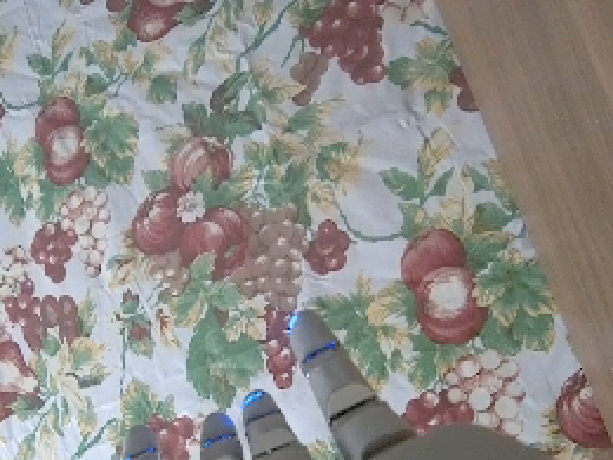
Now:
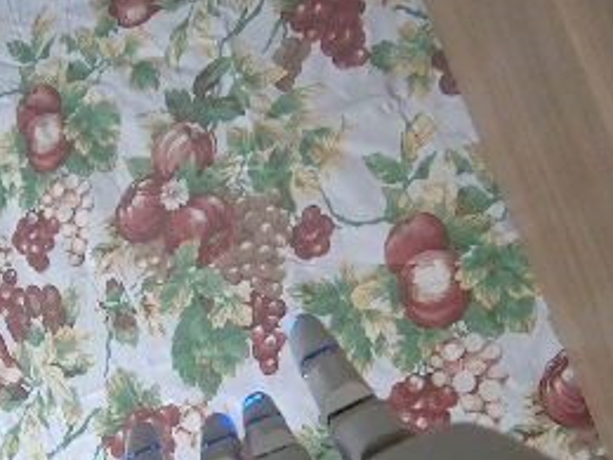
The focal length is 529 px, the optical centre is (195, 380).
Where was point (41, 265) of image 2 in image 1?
[58, 275]
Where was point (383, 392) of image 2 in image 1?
[396, 406]
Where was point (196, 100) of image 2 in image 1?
[213, 114]
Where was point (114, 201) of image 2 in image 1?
[130, 214]
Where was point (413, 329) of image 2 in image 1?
[429, 345]
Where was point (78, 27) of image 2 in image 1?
[97, 40]
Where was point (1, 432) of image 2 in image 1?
[16, 441]
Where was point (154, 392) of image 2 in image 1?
[168, 404]
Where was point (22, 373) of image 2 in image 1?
[38, 383]
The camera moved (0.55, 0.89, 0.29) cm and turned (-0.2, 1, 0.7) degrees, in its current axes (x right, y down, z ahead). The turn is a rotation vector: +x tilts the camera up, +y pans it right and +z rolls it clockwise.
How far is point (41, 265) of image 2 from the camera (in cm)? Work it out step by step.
In image 1: (58, 275)
Lens distortion: small, but non-square pixels can throw off triangulation
Depth ≈ 56.7 cm
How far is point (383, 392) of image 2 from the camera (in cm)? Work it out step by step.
In image 1: (396, 406)
Lens distortion: small
Without the rotation = (396, 406) rotated by (0.2, -1, -0.7) degrees = (386, 402)
Parallax in y = 402 − 392 = 10 px
Pixels from centre = 402 − 380 = 22 px
Depth = (focal length × move down − pixels from centre × move ahead) / parallax = (529 × 0.89 − 22 × 0.29) / 10 = (470.81 − 6.38) / 10 = 464.43 / 10 = 46.4 cm
